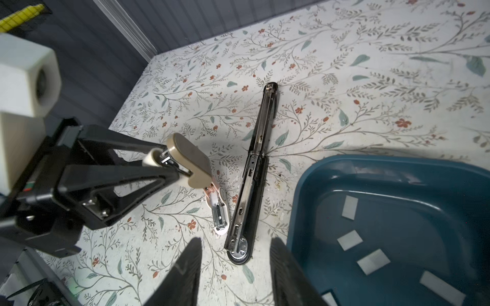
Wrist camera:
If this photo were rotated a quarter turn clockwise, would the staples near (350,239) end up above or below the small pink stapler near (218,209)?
Below.
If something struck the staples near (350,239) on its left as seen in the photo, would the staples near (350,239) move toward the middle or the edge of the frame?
The edge.
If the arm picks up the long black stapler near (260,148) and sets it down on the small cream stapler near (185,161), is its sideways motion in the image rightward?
No.
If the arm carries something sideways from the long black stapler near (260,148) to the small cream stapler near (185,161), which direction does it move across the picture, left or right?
Left.
